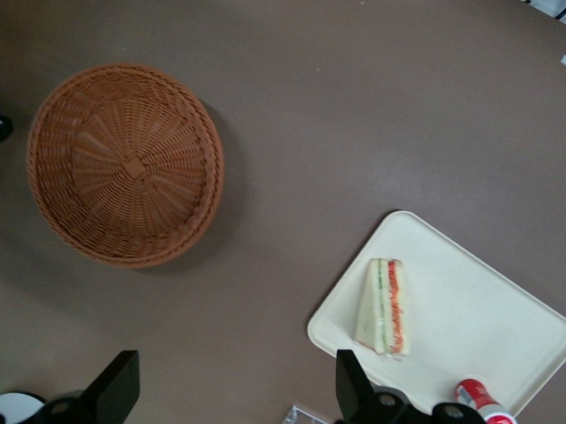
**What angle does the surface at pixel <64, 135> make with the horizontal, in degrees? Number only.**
53

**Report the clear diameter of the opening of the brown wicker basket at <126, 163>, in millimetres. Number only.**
274

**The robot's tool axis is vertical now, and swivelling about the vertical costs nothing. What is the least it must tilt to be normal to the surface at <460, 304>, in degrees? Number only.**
0

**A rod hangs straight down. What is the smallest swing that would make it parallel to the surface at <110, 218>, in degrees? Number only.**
89

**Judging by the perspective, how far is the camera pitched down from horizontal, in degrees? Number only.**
82

